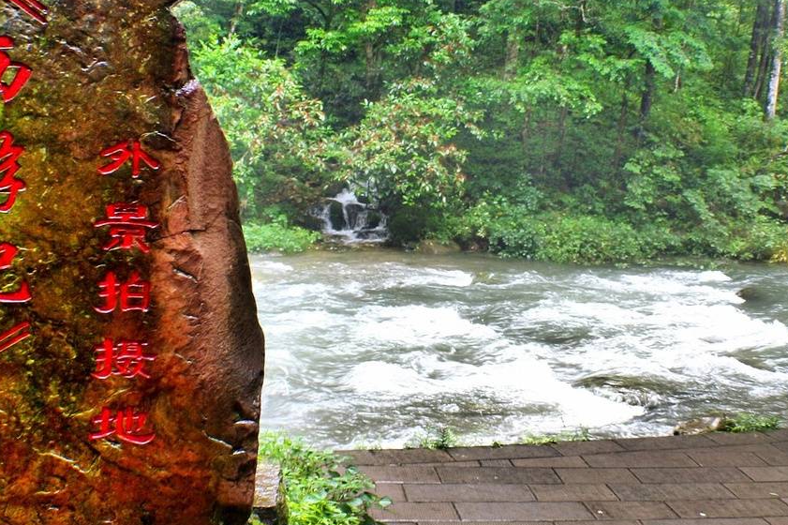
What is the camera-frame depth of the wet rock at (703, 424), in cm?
612.9
